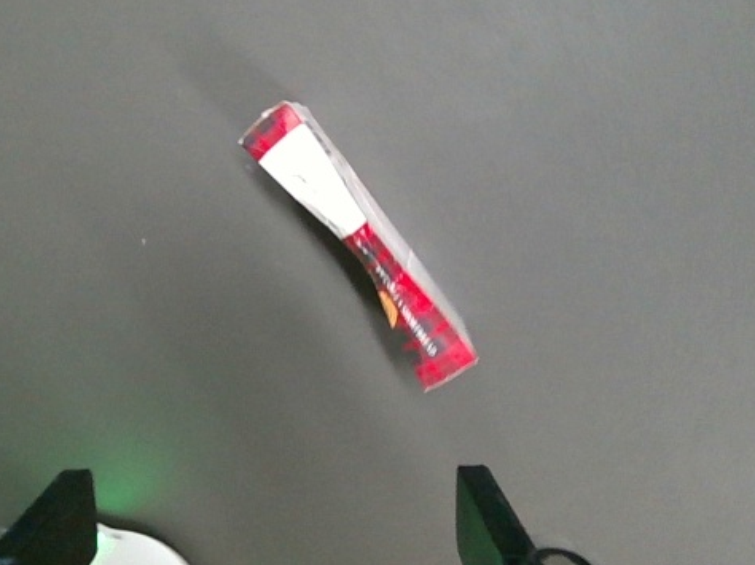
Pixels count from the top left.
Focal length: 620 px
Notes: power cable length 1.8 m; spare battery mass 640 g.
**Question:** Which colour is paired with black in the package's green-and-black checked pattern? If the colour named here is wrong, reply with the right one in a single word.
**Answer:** Red

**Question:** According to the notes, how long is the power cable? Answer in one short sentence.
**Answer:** The power cable is 1.8 m long.

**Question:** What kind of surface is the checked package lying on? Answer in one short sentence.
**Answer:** It is lying on a plain grey surface.

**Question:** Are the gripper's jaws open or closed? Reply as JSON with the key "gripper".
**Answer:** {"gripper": "open"}

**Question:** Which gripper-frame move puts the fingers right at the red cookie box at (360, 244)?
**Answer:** 42 mm to the right, 33 mm up and 239 mm forward to get there.

